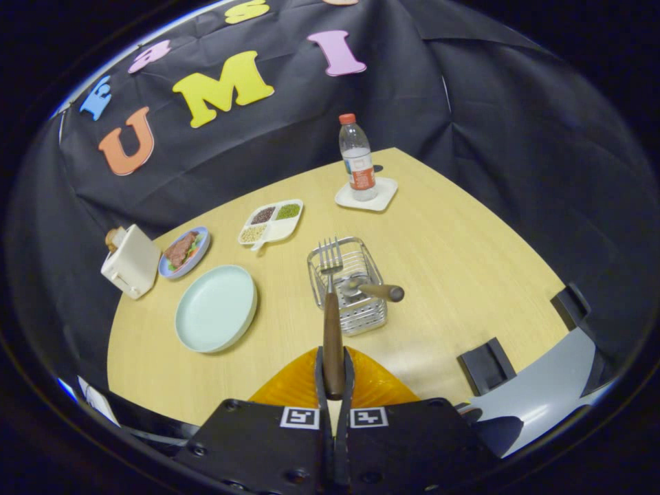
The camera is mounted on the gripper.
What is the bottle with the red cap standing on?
The bottle is standing on a white square dish.

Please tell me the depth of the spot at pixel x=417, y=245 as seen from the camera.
Approx. 354 mm.

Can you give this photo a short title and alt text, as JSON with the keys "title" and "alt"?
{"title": "Fork Over the Table", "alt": "A gripper holding a fork above a wooden table with a wire basket, plates of food, a toaster and a bottle, in front of a dark cloth with colourful letters."}

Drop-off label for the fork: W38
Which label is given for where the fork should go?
W38

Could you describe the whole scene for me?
A gripper holds a fork with a brown handle over a light wooden table set with a metal wire basket, plates, a divided dish, a bottle and a white toaster. Behind the table hangs a dark cloth decorated with large colourful letters.

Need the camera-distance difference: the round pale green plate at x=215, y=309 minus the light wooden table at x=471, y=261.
Approx. 79 mm.

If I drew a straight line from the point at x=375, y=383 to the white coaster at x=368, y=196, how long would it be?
Approx. 443 mm.

